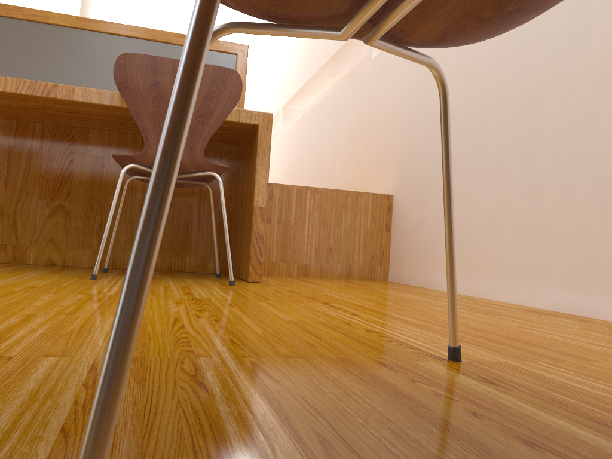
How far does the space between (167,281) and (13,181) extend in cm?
88

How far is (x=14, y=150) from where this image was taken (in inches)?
81.3

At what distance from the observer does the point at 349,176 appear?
3.15 metres

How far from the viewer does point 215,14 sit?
27 centimetres

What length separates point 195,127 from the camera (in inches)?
65.4

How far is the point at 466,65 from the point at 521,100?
0.40 m

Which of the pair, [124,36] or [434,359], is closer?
[434,359]

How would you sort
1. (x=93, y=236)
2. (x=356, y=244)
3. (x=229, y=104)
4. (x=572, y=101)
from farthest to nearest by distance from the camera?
(x=356, y=244) > (x=93, y=236) > (x=229, y=104) > (x=572, y=101)

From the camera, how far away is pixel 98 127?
209 centimetres

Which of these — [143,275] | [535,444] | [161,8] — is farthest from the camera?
[161,8]

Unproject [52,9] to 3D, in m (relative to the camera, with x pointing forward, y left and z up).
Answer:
(7.98, 3.82, 3.31)

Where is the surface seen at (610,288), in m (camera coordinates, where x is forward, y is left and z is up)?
(1.31, -0.75, -0.15)

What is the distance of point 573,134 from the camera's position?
147 cm

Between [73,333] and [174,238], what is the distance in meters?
1.55

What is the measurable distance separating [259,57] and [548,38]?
6.10 meters

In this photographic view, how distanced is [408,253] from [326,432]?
2.03 metres

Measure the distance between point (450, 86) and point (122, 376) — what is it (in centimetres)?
210

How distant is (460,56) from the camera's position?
2061 millimetres

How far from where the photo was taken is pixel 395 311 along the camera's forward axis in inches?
48.4

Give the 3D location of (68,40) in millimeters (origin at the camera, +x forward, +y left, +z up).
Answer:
(2168, 972, 771)

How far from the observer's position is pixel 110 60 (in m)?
2.21

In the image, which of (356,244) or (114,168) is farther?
(356,244)

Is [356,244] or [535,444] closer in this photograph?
[535,444]
